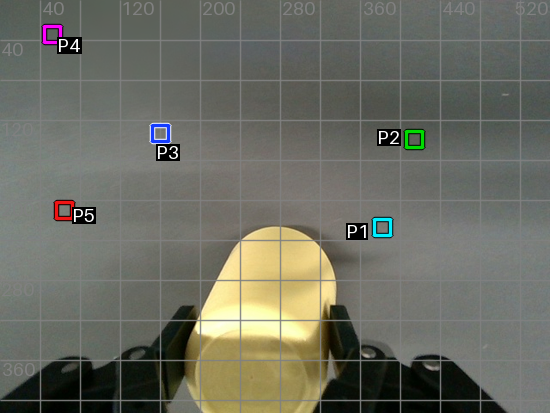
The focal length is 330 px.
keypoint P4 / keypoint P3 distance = 8.7cm
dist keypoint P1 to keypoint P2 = 5.7cm
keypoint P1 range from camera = 21.1cm
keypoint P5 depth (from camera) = 21.9cm
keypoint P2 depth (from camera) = 20.1cm
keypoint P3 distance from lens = 20.7cm
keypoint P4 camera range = 20.0cm
